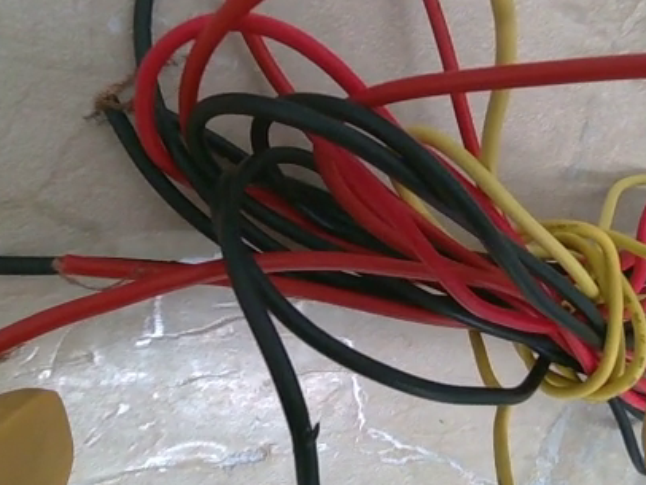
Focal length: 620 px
**How far off is the spot at column 5, row 288 from the spot at column 339, row 431 (inches)?**
About 3 in, straight-line.

**Need depth of the spot at column 85, row 153 from the camera. Use inches.**
About 5 in.

**need distance the spot at column 85, row 153 to the spot at column 474, row 205
Use inches.**
I'd say 3 in.

**So how far away from us is the spot at column 301, row 135 in this picture (inches)?**
It's about 5 in away.

**Tell me which of the spot at column 544, row 285 and the spot at column 339, row 431 is more distant from the lens.**
My answer is the spot at column 339, row 431.

**At what distance from the camera does the spot at column 428, row 234 appear (inches)?**
It's roughly 5 in from the lens.

**How far is the spot at column 544, row 285 located from the spot at column 301, row 135 (inches)?**
Straight line: 2 in.

**Guess how far the spot at column 474, row 205 is from the lens. Use inches.**
The spot at column 474, row 205 sits about 4 in away.

